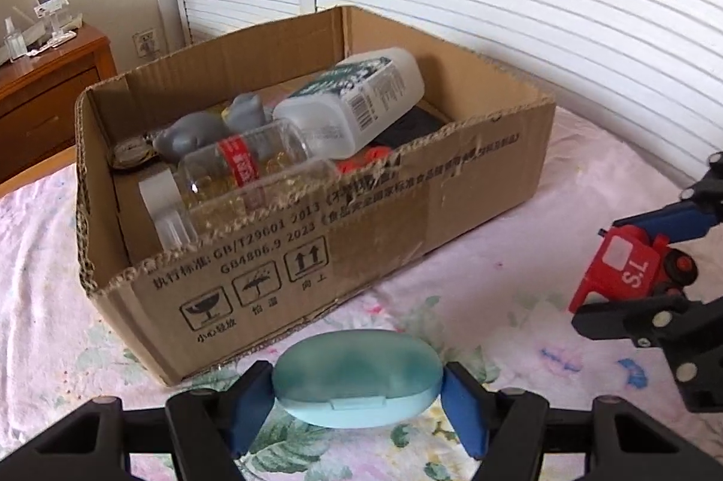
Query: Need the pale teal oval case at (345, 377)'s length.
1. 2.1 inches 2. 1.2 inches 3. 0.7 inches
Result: 1.
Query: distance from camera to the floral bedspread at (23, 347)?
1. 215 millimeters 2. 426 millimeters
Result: 1.
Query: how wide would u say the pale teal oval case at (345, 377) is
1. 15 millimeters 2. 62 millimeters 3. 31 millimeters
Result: 3.
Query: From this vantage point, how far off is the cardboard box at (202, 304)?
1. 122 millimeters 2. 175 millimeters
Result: 2.
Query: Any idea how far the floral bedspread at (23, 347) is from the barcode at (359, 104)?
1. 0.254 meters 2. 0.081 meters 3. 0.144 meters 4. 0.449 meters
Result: 1.
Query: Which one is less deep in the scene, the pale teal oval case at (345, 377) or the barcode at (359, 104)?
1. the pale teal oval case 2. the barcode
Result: 1.
